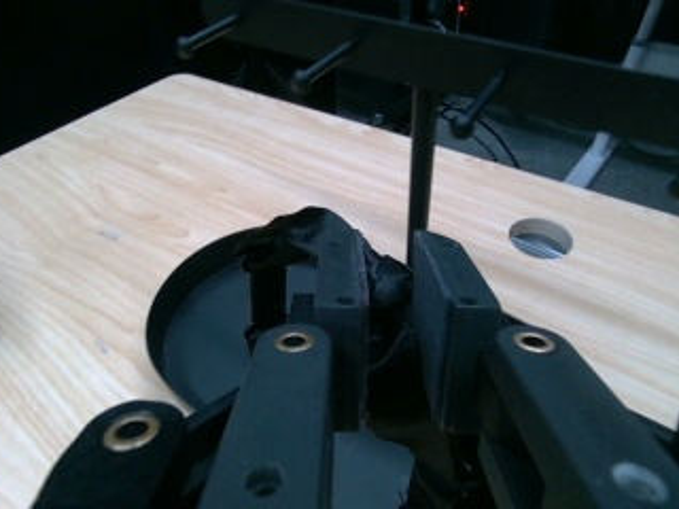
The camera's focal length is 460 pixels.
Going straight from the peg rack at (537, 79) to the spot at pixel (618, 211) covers 28 centimeters.
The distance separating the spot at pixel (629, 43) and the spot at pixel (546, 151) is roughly 47 centimeters.
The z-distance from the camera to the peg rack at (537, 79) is 17 centimeters.
